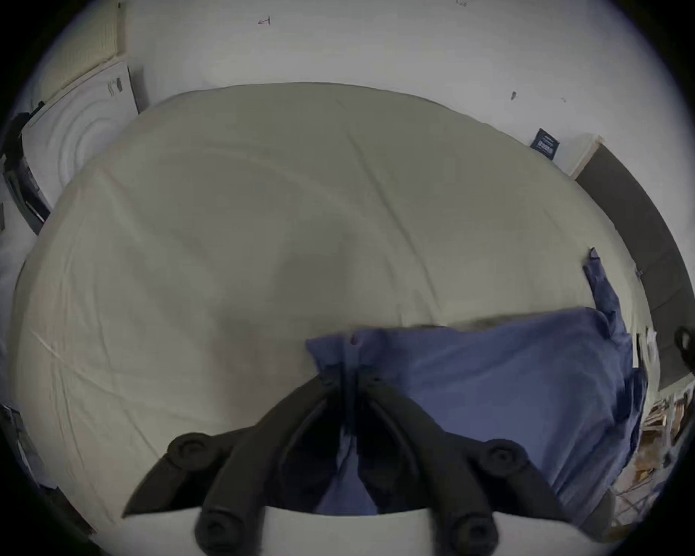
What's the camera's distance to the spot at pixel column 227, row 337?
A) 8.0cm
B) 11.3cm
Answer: B)
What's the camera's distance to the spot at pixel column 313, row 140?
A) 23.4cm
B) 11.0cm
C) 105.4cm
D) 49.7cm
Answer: A)
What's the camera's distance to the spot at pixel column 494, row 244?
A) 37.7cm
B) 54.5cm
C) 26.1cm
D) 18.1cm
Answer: D)
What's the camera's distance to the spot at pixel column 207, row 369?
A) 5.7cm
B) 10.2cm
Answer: B)
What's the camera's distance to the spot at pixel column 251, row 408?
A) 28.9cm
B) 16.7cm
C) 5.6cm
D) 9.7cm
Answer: D)
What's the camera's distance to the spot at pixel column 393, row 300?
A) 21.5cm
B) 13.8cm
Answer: B)
